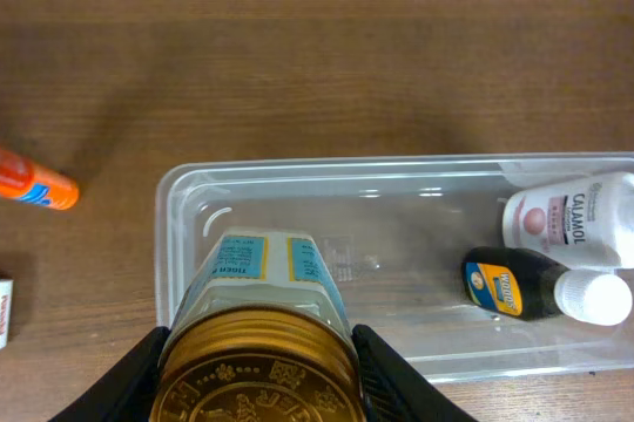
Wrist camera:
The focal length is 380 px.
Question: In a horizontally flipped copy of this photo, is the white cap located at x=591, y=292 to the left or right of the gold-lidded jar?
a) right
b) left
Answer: b

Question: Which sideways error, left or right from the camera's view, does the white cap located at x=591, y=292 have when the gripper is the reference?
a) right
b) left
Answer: a

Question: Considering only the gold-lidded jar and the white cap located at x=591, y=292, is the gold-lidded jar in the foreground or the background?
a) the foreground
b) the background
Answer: a

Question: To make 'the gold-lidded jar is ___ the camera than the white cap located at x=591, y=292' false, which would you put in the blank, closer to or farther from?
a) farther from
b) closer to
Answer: a

